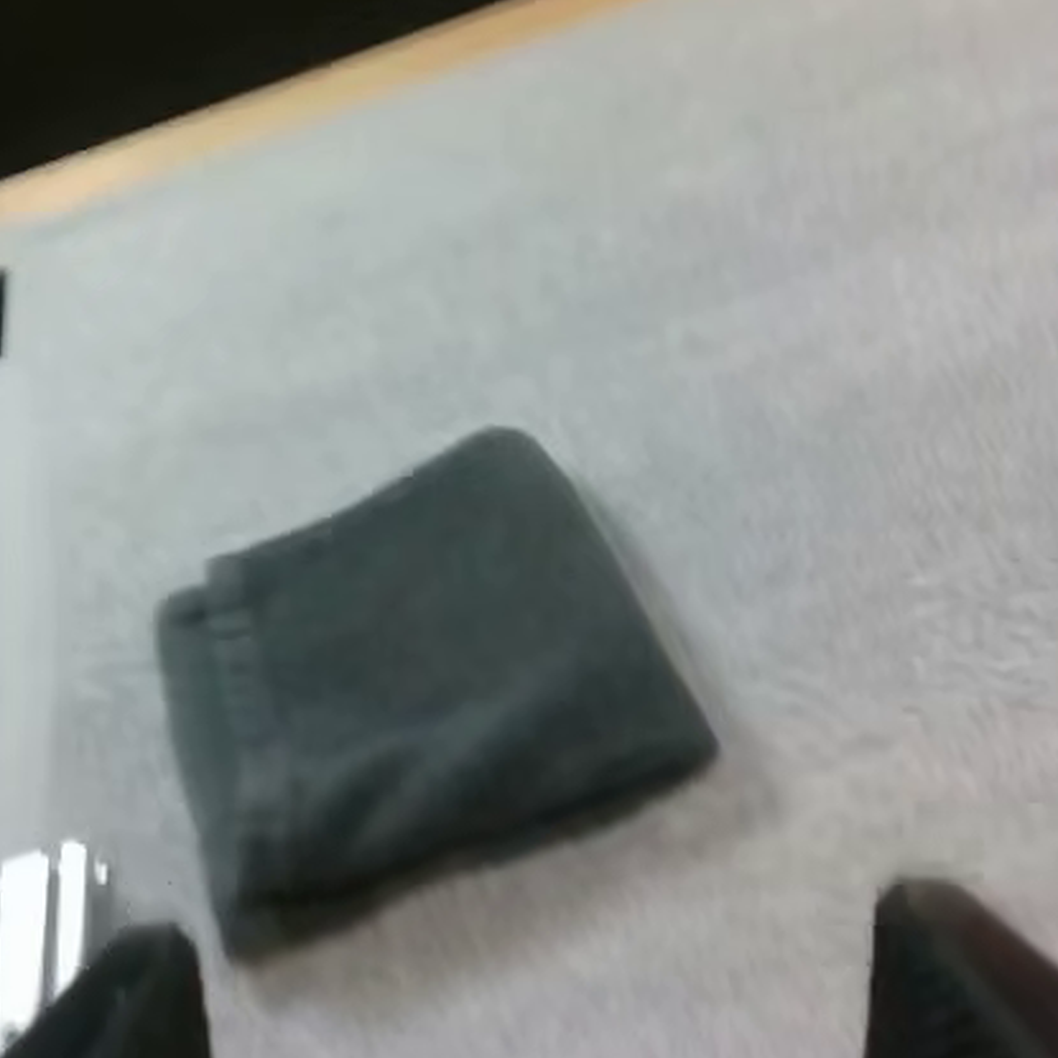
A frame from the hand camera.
[request] Please work out how wide the folded towel is. Measure in inches. Number only.
[reply] 5.6
[request] What's the depth to the folded towel (inches)? Number only.
[reply] 17.2
